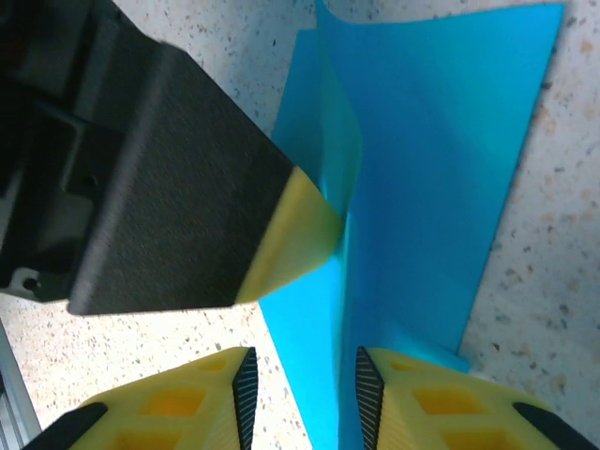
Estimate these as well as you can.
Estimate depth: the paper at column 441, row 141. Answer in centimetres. 11.7 cm
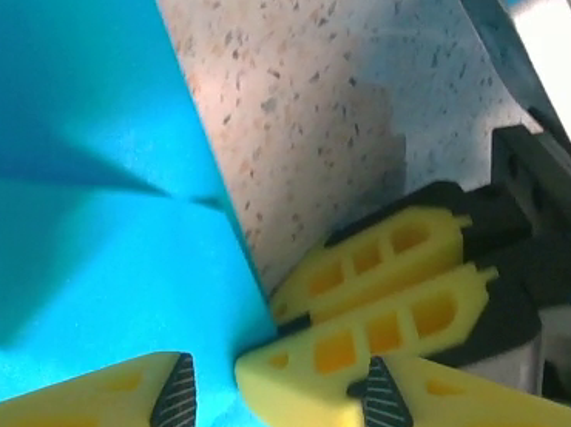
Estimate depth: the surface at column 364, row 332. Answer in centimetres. 13.3 cm
